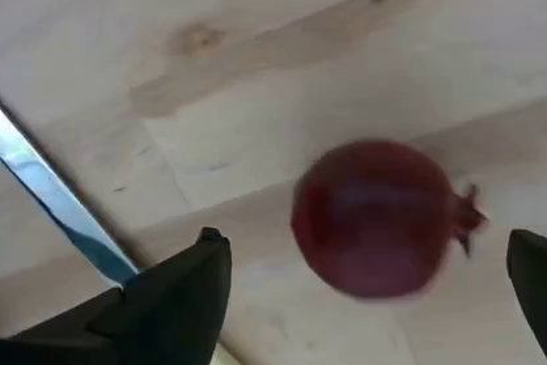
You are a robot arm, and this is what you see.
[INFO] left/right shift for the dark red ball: right by 0.2 centimeters
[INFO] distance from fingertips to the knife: 13.7 centimeters
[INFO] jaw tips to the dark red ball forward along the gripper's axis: 0.7 centimeters
